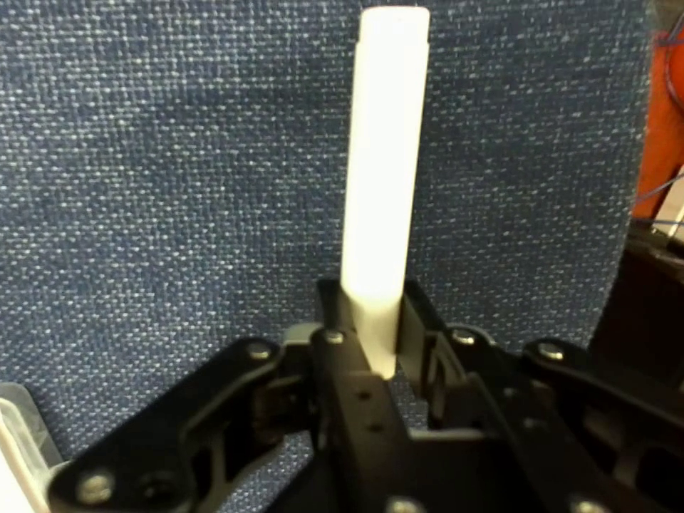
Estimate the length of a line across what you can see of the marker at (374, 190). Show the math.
Physical span ≈ 1.9 cm
Edges: (345, 188), (413, 194)
Span in the image = √((413 − 345)² + (194 − 188)²) = 68 px
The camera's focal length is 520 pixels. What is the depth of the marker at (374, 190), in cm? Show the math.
Distance = focal length × physical span ÷ span in the image = 520 × 1.9 ÷ 68 = 14.5 cm
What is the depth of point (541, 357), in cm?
11.8
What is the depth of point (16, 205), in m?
0.202
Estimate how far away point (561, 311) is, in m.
0.229
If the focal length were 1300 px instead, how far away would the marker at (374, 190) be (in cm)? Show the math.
Distance = focal length × physical span ÷ span in the image = 1300 × 1.9 ÷ 68 = 36.3 cm
